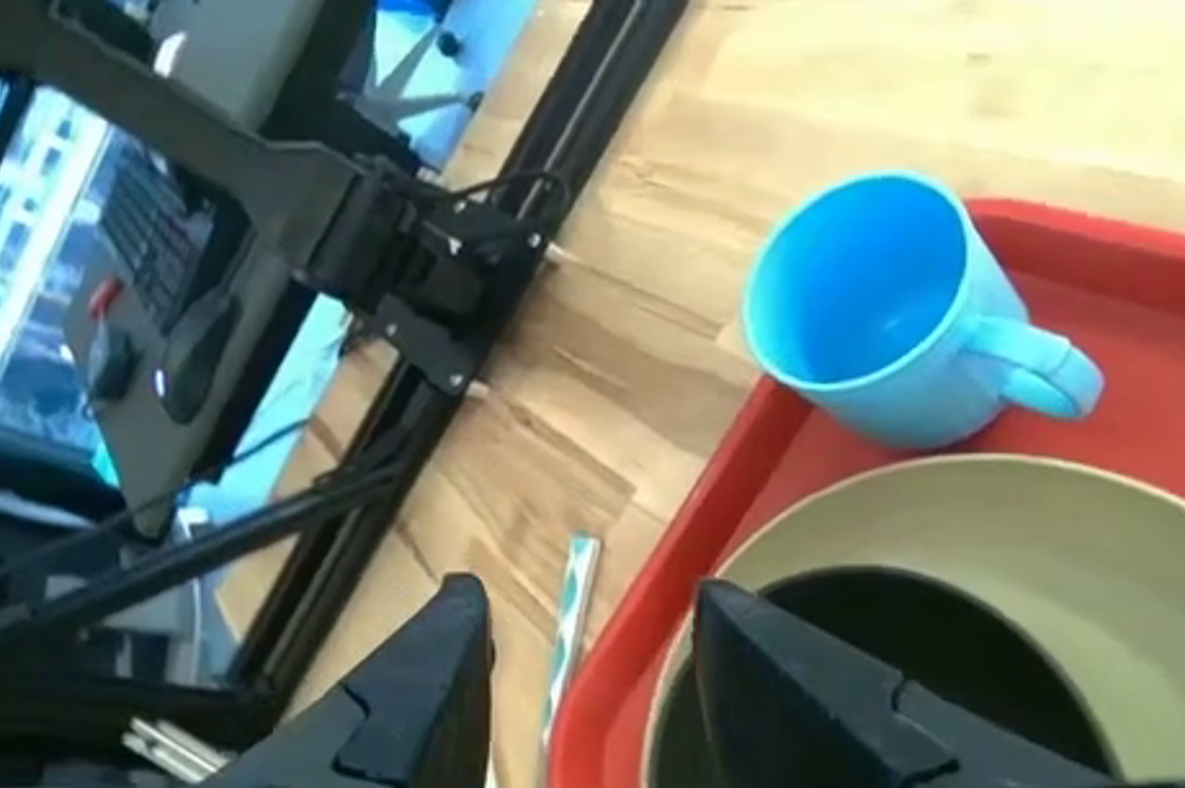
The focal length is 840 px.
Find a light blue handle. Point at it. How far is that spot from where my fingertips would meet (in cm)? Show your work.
Where the fingertips would meet: at (607, 606), depth ~ 10.9 cm
Light blue handle: at (1057, 382), depth ~ 26.5 cm
Forward = object depth - fingertip depth = 26.5 - 10.9 = 15.6 cm
Right of the fingertips ~ 15.9 cm
Down from the fingertips ~ -4.5 cm
Total distance = sqrt(forward**2 + right**2 + down**2) = sqrt(15.6**2 + 15.9**2 + (-4.5)**2) = 22.7 cm
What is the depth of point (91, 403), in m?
0.951
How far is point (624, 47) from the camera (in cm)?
56.8
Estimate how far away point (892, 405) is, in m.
0.305
